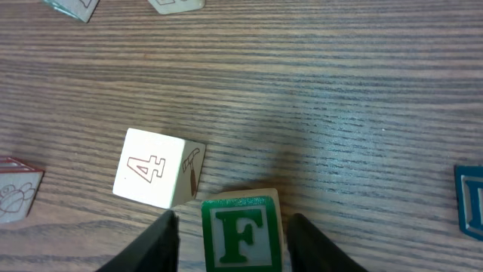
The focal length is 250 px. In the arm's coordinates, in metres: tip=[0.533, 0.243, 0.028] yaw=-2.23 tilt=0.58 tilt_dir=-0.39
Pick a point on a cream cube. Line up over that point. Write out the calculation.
Cream cube: at (158, 173)
Spot straight below the gripper: (239, 224)
Gap right in the image ≈ -0.035 m
Gap up in the image ≈ 0.019 m
Image right, in the arm's axes = (cos(yaw), sin(yaw)) = (cos(-2.23), sin(-2.23)) = (-0.612, -0.790)
Image up, in the arm's axes = (-sin(yaw), cos(yaw)) = (0.790, -0.612)
Move = gap right · image right + gap up · image up = -0.035 · (-0.612, -0.790) + 0.019 · (0.790, -0.612) = (0.036, 0.016) m
New position = tip + move = (0.533, 0.243) + (0.036, 0.016) = (0.569, 0.259) m
Distance to move = √(0.036² + 0.016²) = 0.039 m
Already lined up (within 0.02 m)? 0.039 ≥ 0.02, so no
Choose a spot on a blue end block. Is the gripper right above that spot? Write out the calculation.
Blue end block: at (469, 174)
Spot straight below the gripper: (239, 224)
Gap right in the image ≈ 0.094 m
Gap up in the image ≈ 0.020 m
Image right, in the arm's axes = (cos(yaw), sin(yaw)) = (cos(-2.23), sin(-2.23)) = (-0.612, -0.790)
Image up, in the arm's axes = (-sin(yaw), cos(yaw)) = (0.790, -0.612)
Move = gap right · image right + gap up · image up = 0.094 · (-0.612, -0.790) + 0.020 · (0.790, -0.612) = (-0.042, -0.087) m
New position = tip + move = (0.533, 0.243) + (-0.042, -0.087) = (0.491, 0.156) m
Distance to move = √((-0.042)² + (-0.087)²) = 0.097 m
Lined up (within 0.02 m)? 0.097 ≥ 0.02, so no
